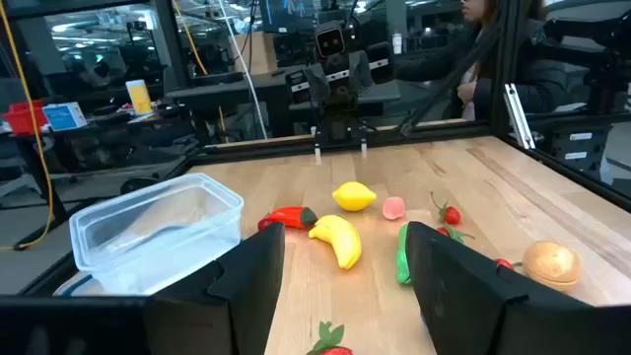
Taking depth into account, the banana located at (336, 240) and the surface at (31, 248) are two hundred seventy-six centimetres apart.
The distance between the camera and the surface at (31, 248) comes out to two hundred twenty-one centimetres.
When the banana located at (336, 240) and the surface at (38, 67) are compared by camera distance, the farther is the surface at (38, 67).
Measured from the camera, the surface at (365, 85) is fifty-five centimetres away.
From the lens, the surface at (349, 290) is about thirty-three centimetres away.
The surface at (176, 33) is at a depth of one hundred seven centimetres.
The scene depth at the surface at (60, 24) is three hundred centimetres.
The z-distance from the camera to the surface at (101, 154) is three hundred forty centimetres.
